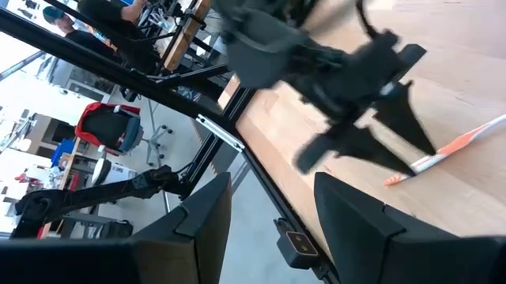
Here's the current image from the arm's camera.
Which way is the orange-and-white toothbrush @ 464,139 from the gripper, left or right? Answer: Hmm, right.
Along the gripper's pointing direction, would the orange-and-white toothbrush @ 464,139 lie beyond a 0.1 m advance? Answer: Yes
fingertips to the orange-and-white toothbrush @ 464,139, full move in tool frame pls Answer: Go 0.236 m to the right, 0.047 m down and 0.182 m forward.
